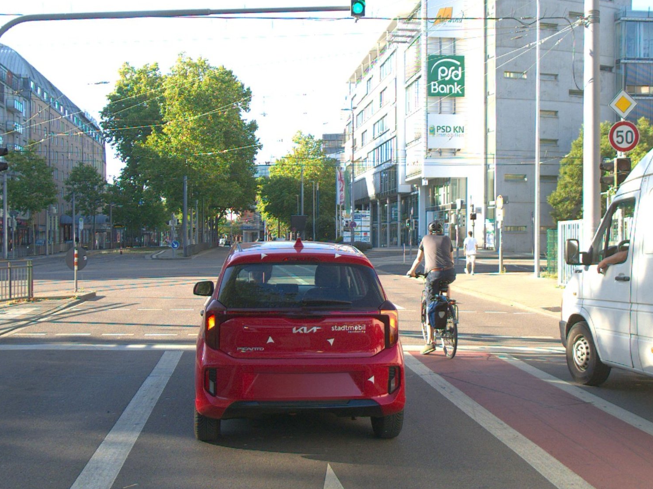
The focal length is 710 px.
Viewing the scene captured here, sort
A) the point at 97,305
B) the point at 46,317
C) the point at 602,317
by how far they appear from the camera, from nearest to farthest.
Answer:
the point at 602,317
the point at 46,317
the point at 97,305

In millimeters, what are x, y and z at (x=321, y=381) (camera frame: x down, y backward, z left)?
(929, -5076, 33)

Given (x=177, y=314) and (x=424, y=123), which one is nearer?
(x=177, y=314)

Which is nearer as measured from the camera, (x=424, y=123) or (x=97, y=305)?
(x=97, y=305)

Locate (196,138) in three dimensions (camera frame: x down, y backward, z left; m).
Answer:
(-8.76, -61.01, 11.28)

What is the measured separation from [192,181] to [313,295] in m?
59.0

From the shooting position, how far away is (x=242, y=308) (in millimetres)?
5076

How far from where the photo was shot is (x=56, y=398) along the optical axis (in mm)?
6751

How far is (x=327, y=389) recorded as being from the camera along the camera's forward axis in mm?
5128

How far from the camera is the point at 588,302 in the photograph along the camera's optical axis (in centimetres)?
801

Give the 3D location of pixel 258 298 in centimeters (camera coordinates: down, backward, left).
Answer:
(37, -519, 49)

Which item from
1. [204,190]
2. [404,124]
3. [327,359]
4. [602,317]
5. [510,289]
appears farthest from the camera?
[404,124]

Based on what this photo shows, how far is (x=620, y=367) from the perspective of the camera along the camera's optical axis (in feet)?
24.7

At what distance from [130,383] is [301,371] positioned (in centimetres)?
317

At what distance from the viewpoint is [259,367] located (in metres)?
5.04

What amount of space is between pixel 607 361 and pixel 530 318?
22.8ft

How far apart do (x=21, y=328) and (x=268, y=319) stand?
27.6 ft

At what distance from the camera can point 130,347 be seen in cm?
992

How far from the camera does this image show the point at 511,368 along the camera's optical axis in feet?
28.7

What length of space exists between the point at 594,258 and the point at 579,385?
133 cm

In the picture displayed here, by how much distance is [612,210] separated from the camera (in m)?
7.69

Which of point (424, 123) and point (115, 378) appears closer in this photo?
point (115, 378)

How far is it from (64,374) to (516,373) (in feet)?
17.1
